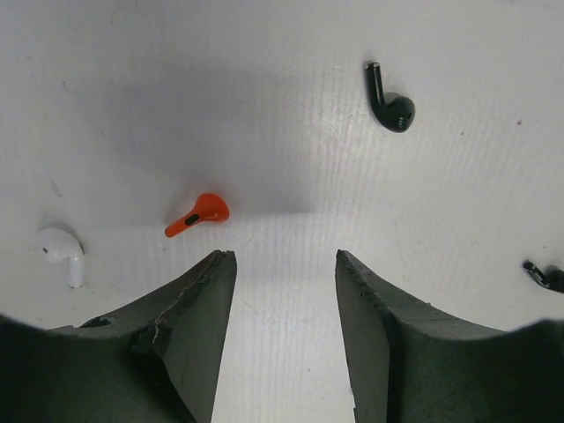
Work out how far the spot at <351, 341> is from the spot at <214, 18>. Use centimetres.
13.0 cm.
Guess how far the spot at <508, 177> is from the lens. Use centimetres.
17.9 cm.
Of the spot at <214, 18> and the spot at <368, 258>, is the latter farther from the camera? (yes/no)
Yes.
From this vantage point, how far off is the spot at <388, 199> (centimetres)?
17.5 cm.
